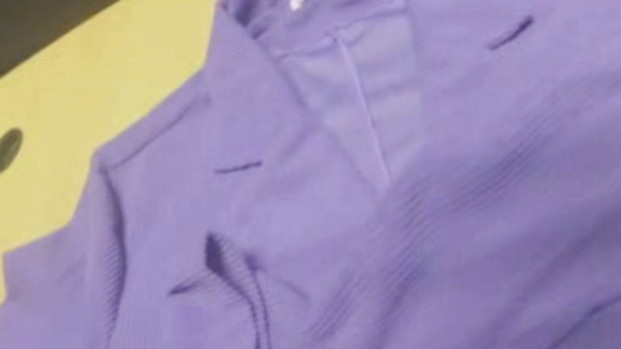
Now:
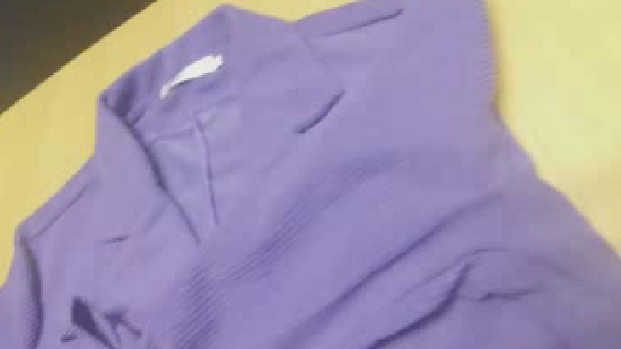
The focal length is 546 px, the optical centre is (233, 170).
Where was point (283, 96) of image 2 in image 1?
[466, 12]
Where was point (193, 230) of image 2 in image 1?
[349, 157]
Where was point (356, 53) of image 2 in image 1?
out of view
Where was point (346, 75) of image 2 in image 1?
out of view
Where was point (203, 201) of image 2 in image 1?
[360, 124]
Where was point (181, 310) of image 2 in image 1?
[390, 245]
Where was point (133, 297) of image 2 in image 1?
[271, 236]
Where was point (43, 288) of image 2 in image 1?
[128, 228]
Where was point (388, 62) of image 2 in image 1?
out of view
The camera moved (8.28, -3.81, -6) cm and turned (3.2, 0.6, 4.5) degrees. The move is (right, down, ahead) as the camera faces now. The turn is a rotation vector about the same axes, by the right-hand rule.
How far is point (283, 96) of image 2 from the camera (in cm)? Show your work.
In image 1: (466, 12)
Lens distortion: too large to triangulate
Depth by eye ≈ 32.6 cm
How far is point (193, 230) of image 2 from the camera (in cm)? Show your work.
In image 1: (349, 157)
Lens distortion: too large to triangulate
Depth by eye ≈ 34.2 cm
